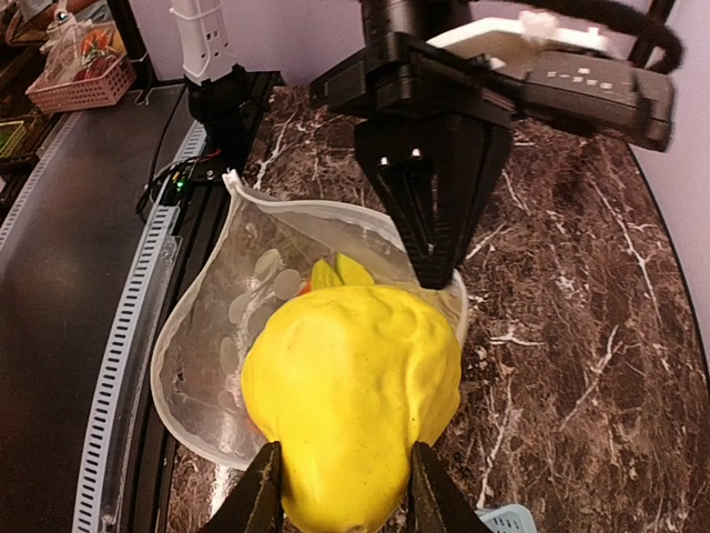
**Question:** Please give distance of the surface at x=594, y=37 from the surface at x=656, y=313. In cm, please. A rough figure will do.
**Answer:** 51 centimeters.

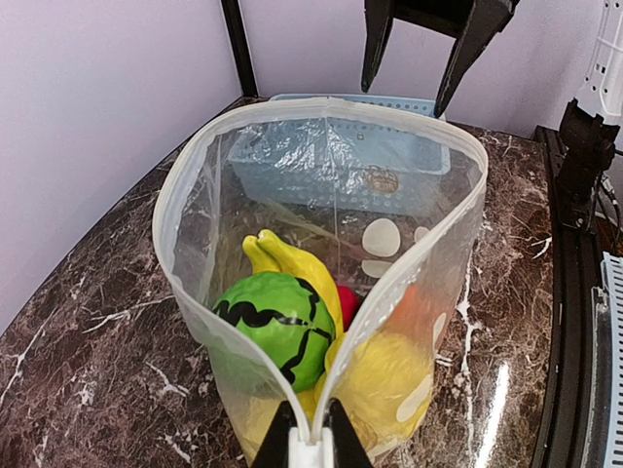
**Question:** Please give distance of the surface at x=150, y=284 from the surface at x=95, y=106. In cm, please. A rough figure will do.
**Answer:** 35 centimeters.

